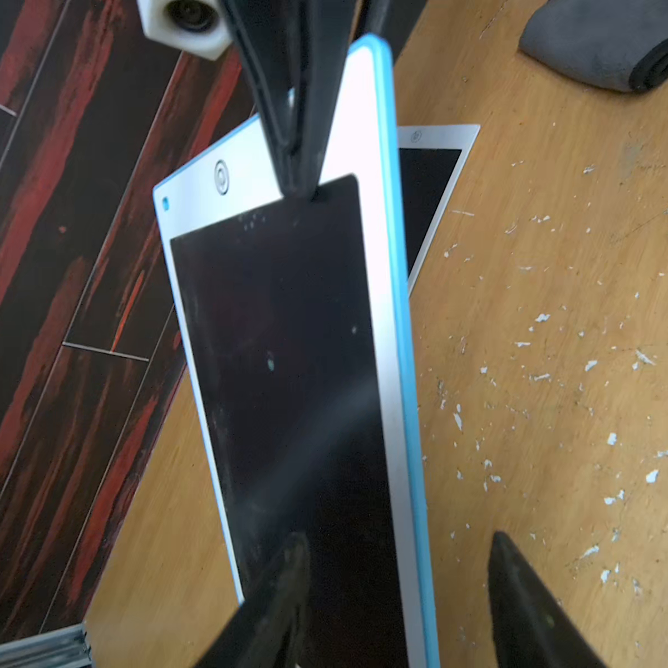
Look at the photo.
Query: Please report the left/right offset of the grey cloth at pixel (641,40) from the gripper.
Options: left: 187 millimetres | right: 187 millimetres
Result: right: 187 millimetres
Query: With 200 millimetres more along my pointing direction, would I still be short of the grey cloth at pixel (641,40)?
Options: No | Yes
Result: Yes
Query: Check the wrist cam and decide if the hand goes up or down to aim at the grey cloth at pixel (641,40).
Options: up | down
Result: up
